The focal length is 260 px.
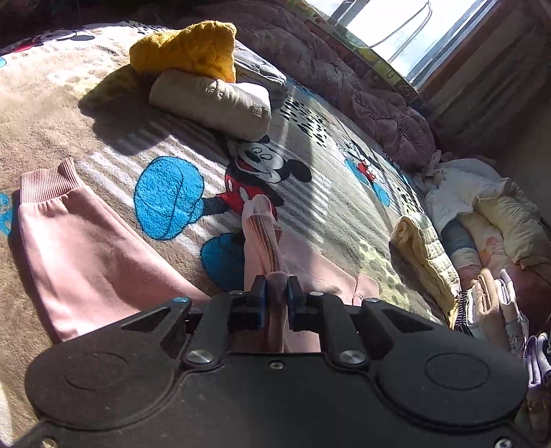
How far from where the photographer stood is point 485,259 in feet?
2.255

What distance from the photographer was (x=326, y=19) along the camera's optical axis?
1.205 metres

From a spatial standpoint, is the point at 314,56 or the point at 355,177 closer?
the point at 355,177

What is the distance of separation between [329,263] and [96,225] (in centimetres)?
27.9

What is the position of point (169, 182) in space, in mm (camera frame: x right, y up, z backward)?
(-119, 44, -267)

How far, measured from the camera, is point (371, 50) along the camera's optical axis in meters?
1.269

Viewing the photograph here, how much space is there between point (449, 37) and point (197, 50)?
186.2cm

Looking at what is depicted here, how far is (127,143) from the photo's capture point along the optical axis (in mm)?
262

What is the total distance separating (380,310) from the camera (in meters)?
0.083

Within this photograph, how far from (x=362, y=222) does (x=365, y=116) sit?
101.1cm

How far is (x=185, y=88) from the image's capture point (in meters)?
0.335

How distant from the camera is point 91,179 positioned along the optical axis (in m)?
0.204

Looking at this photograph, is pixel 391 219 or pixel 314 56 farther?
pixel 314 56

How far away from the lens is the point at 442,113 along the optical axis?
1.401 metres

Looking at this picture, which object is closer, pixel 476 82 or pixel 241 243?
pixel 241 243

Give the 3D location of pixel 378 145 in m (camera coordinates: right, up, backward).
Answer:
(0.536, 0.403, -1.240)

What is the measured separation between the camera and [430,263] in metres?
0.501

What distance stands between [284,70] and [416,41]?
99.6cm

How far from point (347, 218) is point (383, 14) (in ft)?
5.183

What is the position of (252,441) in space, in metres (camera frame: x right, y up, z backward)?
(-0.005, -0.042, -0.035)

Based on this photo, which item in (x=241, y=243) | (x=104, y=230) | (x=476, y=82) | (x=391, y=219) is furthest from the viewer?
(x=476, y=82)

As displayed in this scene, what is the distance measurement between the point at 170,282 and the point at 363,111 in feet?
4.533

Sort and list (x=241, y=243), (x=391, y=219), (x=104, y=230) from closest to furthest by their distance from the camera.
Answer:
(x=104, y=230) → (x=241, y=243) → (x=391, y=219)
